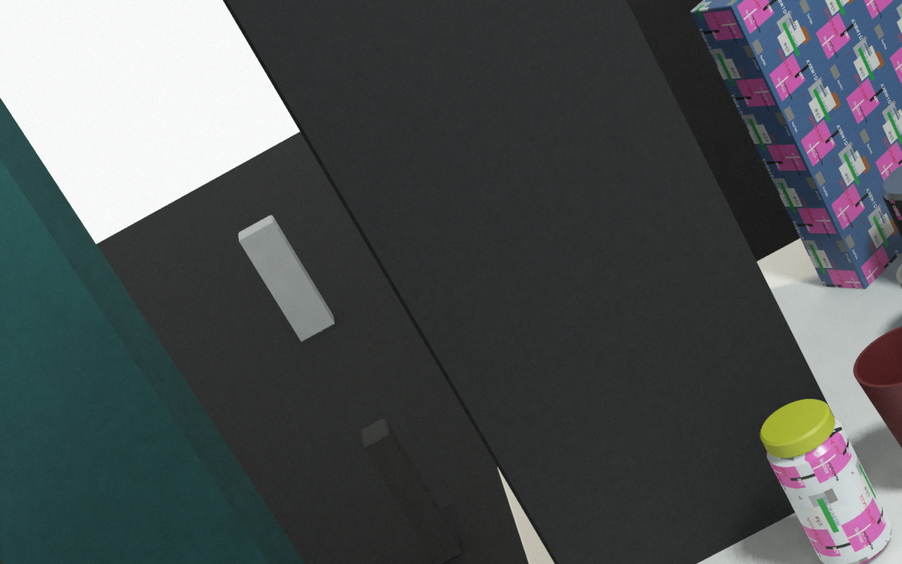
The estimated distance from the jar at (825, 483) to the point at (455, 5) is 45 cm.
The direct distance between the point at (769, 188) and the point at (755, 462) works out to 177 cm.
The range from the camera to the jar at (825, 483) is 138 cm.
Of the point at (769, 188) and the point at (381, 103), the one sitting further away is the point at (769, 188).
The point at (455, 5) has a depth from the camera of 134 cm.
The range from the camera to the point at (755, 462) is 150 cm.
